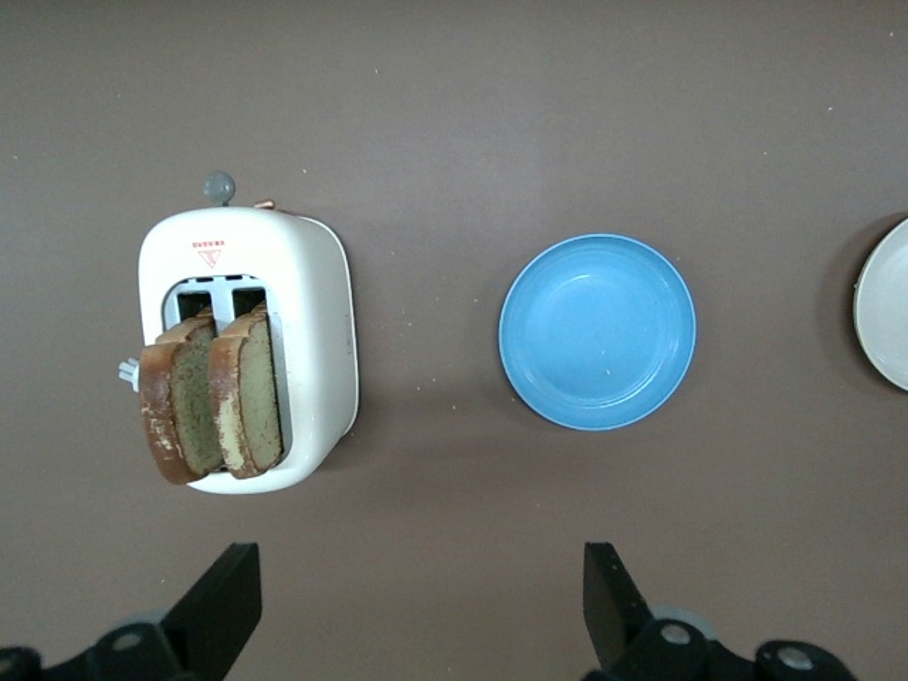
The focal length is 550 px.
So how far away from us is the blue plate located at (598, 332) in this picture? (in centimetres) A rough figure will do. 56 centimetres
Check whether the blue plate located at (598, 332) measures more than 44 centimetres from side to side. No
